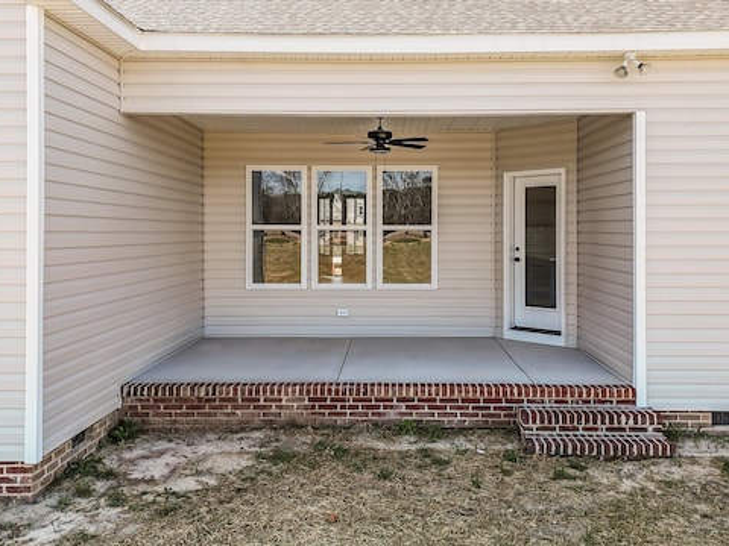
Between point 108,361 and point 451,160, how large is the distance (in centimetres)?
463

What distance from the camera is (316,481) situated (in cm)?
386

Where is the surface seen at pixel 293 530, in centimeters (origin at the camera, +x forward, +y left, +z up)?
(323, 42, -153)

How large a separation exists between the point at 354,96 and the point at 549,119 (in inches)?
98.6

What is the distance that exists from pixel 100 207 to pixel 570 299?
4.97 metres

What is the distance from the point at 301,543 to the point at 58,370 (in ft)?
7.16

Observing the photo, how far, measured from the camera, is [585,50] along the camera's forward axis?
452 cm

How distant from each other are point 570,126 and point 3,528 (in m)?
6.27

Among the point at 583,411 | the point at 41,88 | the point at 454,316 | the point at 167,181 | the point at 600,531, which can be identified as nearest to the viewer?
the point at 600,531

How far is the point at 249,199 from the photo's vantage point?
713 centimetres

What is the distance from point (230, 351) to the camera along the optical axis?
6.27 metres

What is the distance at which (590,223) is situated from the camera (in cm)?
580

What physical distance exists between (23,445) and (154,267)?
90.0 inches

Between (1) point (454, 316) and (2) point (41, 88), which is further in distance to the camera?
(1) point (454, 316)

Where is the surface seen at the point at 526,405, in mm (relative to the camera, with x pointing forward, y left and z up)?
(4692, -1411, -1157)

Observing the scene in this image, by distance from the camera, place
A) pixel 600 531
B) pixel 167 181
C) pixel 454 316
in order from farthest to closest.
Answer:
pixel 454 316, pixel 167 181, pixel 600 531

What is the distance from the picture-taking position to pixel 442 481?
383 cm

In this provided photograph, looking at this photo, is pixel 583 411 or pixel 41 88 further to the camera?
pixel 583 411

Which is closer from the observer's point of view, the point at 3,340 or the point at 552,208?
the point at 3,340

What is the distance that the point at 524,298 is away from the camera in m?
6.84

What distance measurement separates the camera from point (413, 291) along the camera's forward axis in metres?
7.09

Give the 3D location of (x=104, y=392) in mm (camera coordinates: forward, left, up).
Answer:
(4607, 2175, -997)

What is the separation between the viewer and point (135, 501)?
3611 millimetres
